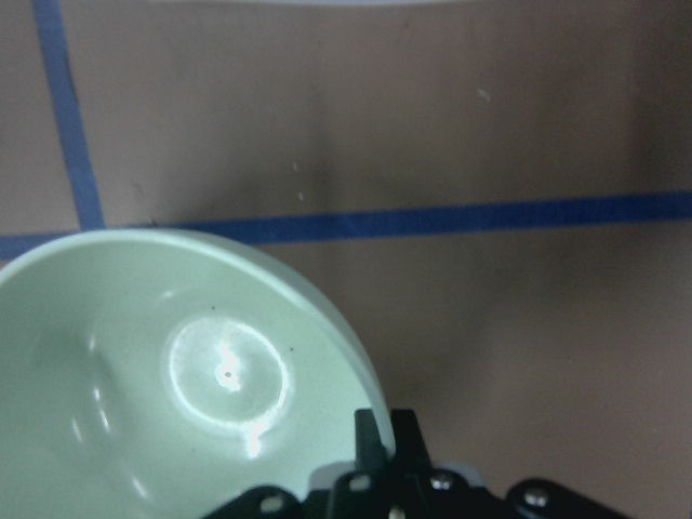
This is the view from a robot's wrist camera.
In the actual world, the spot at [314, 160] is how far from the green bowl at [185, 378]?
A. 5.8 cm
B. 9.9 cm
B
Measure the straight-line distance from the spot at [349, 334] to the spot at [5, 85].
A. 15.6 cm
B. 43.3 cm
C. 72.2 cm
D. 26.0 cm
A
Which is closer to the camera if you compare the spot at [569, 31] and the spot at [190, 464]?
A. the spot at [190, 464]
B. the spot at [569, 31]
B
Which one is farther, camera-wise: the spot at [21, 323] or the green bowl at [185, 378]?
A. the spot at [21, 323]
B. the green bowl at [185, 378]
B
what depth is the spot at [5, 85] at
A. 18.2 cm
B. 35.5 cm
A
